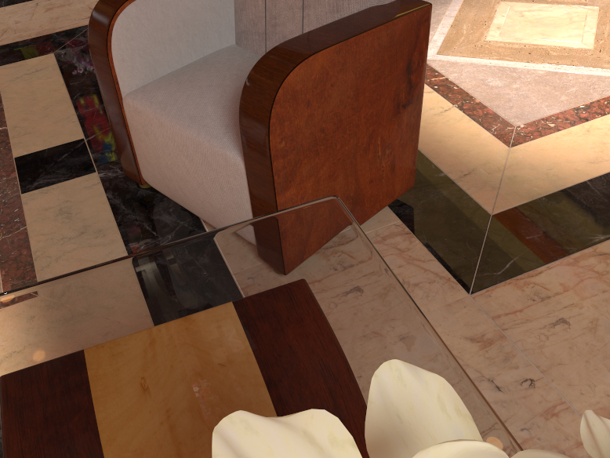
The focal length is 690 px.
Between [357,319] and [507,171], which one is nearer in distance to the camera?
[357,319]

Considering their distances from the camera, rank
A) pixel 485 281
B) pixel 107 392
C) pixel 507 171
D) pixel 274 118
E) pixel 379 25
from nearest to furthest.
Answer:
pixel 107 392, pixel 274 118, pixel 379 25, pixel 485 281, pixel 507 171

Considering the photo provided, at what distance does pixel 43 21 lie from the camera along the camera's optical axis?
330cm

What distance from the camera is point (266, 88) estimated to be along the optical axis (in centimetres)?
145

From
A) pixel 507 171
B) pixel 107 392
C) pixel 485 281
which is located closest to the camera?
pixel 107 392

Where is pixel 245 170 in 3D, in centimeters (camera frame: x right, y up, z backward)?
(-14, 14, -161)

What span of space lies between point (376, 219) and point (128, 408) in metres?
1.15

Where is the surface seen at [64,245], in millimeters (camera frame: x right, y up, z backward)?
(-688, -46, -1979)

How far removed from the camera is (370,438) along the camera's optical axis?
1.27ft

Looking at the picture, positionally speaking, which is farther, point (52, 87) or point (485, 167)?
point (52, 87)

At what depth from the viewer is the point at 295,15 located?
1.82 metres

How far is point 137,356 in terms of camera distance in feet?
3.27

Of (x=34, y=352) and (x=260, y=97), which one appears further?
(x=260, y=97)

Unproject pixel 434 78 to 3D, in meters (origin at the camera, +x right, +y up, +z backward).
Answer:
(0.48, 0.56, -2.56)

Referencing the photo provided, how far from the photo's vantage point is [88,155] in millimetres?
2337

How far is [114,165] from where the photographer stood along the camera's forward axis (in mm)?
2276

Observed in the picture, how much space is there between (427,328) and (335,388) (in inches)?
6.5

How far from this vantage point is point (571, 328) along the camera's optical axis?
5.28ft

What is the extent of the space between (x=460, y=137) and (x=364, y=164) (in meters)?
0.61

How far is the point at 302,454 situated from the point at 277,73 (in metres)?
1.25

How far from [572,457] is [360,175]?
802mm

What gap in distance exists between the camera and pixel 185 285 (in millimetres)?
1100

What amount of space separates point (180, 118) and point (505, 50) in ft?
4.89
